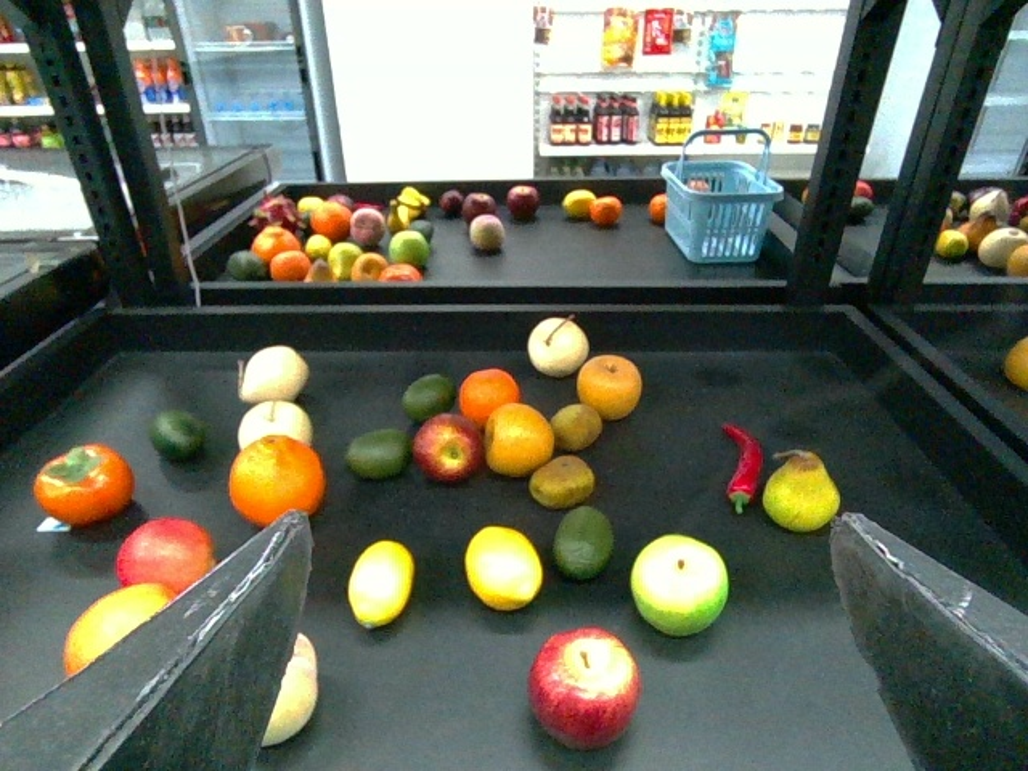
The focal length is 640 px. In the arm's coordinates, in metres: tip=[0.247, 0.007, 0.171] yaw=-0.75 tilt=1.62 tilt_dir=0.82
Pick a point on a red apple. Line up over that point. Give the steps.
Red apple: at (582, 686)
Going straight down, the gripper lands: below the picture
Offset right in the picture ≈ 0.030 m
Offset up in the picture ≈ 0.227 m
Picture right, in the arm's axes = (cos(yaw), sin(yaw)) = (cos(-0.75), sin(-0.75)) = (0.732, -0.682)
Picture up, in the arm's axes = (-sin(yaw), cos(yaw)) = (0.682, 0.732)
Move = offset right · picture right + offset up · picture up = 0.030 · (0.732, -0.682) + 0.227 · (0.682, 0.732) = (0.177, 0.146) m
New position = tip + move = (0.247, 0.007) + (0.177, 0.146) = (0.424, 0.153) m
Distance to move = √(0.177² + 0.146²) = 0.229 m
Lined up already (within 0.02 m)? 0.229 ≥ 0.02, so no
